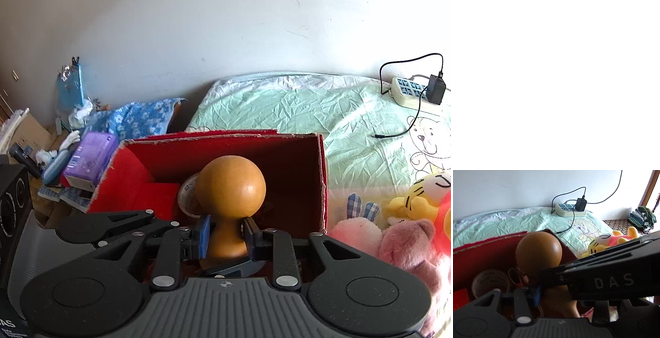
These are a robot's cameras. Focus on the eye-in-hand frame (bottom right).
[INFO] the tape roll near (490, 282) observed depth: 10.3 inches
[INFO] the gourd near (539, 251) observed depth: 5.1 inches
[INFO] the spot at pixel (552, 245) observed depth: 5.3 inches
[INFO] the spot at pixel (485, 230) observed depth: 16.7 inches
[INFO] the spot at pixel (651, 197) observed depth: 42.9 inches
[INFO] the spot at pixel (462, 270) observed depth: 8.0 inches
